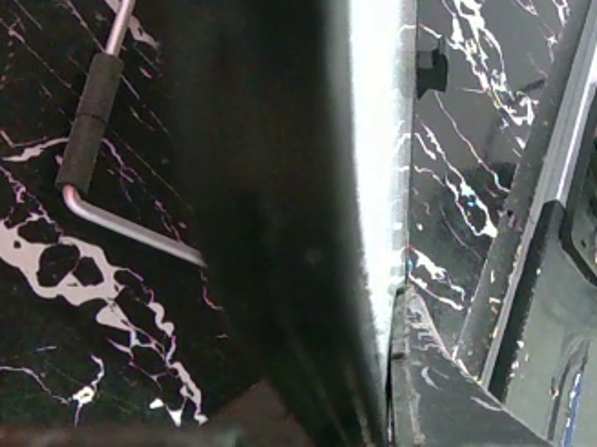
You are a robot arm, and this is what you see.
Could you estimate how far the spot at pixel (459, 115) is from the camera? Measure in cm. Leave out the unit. 42.3
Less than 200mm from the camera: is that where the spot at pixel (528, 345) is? No.
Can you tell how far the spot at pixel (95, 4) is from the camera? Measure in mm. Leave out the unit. 277
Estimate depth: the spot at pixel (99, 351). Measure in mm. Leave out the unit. 243
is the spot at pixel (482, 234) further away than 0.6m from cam No.
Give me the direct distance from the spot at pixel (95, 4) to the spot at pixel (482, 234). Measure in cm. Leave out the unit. 24.1
